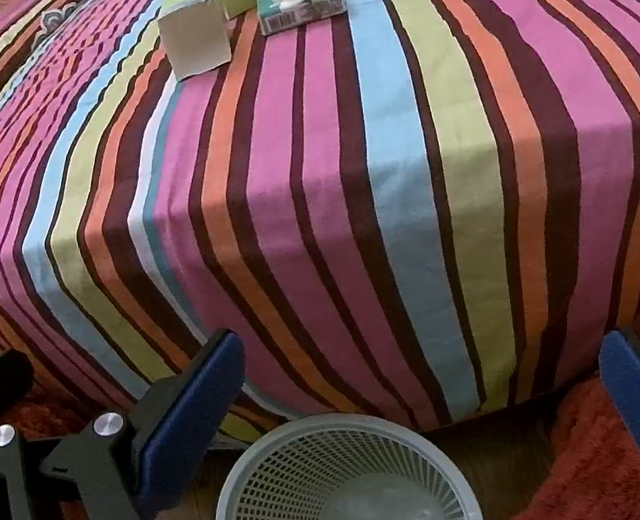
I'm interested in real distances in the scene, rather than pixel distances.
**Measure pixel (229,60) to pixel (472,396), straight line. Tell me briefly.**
The Euclidean distance from pixel (229,60) to pixel (472,396) measures 35.2 cm.

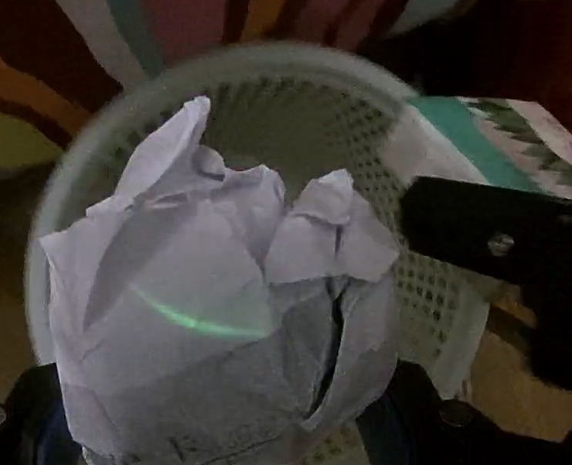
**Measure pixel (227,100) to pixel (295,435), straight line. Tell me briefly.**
The Euclidean distance from pixel (227,100) to pixel (295,435) measures 19.8 cm.

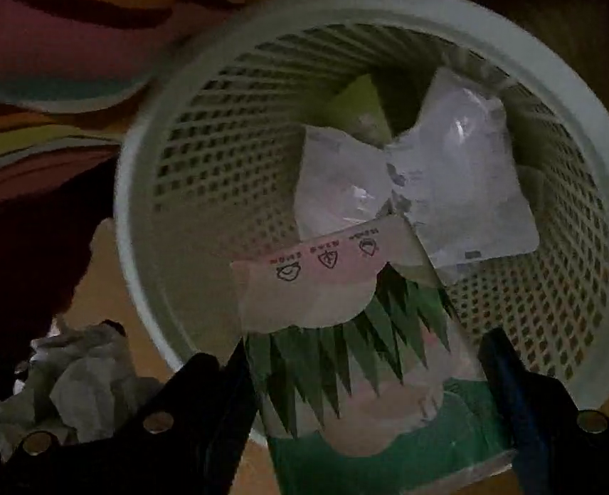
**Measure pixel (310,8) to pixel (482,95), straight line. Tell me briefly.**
The Euclidean distance from pixel (310,8) to pixel (482,95) measures 11.5 cm.

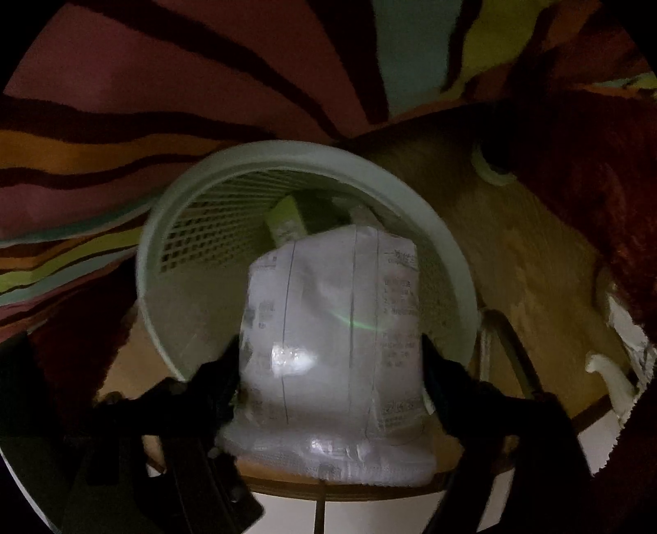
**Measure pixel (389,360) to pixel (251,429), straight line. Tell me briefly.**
The Euclidean distance from pixel (389,360) to pixel (251,429) measures 5.3 cm.

